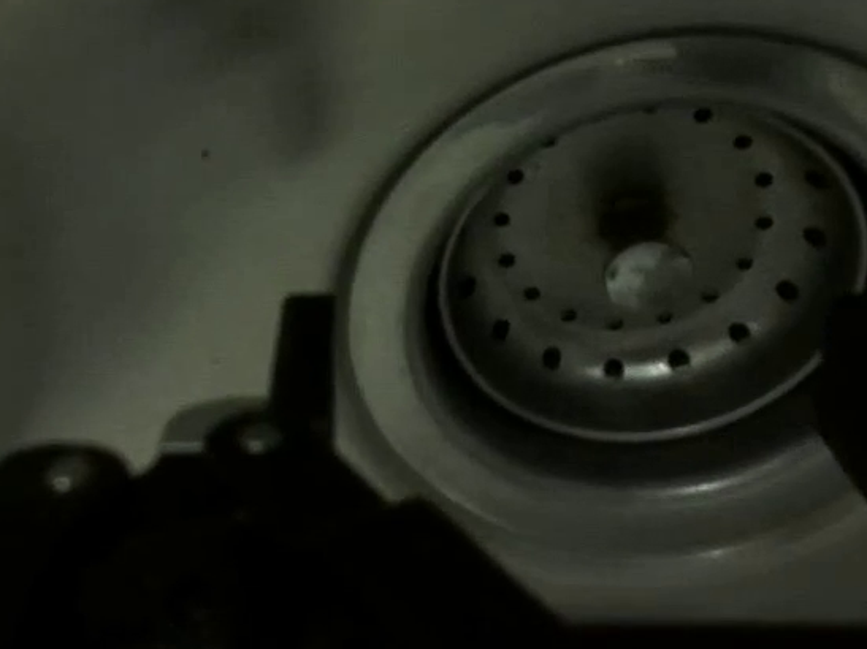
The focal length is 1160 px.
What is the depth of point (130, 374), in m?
0.208
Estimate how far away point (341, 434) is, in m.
0.216
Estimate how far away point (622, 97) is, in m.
0.177
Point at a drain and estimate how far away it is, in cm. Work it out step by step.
Position in the image: (652, 261)
Endpoints: (442, 320), (866, 226)
Size in the image = √((866 - 442)² + (320 - 226)²) = 434 px
Physical size ≈ 7.4 cm
Distance = focal length × physical size / size in the image = 1160 × 7.4 / 434 = 19.8 cm
